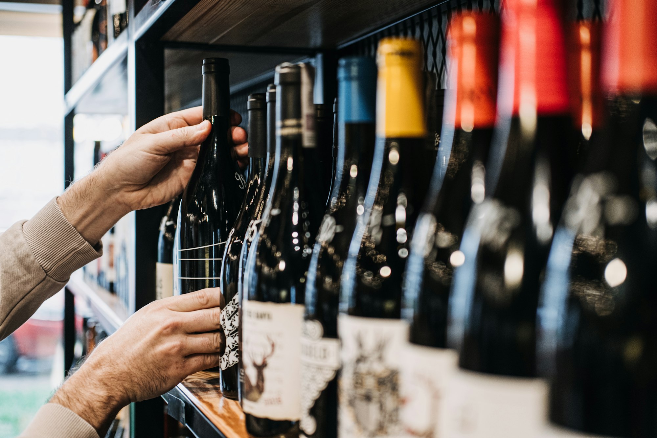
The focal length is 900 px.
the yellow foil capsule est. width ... 2.9 cm.
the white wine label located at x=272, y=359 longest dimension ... 8.6 cm.
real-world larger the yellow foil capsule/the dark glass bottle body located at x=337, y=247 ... The dark glass bottle body.
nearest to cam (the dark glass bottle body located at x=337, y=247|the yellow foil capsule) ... The yellow foil capsule.
